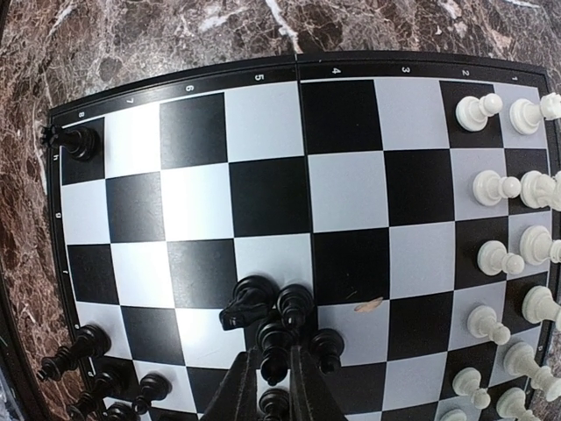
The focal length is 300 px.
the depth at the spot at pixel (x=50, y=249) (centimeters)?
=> The spot at pixel (x=50, y=249) sits about 15.5 centimeters away.
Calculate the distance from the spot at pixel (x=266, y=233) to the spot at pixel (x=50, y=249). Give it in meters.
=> I'd say 0.143 meters.
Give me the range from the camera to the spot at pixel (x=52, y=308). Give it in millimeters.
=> Maybe 157 millimeters.
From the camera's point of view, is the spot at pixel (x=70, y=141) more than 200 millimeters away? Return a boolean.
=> false
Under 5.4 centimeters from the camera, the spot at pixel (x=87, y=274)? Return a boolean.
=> false
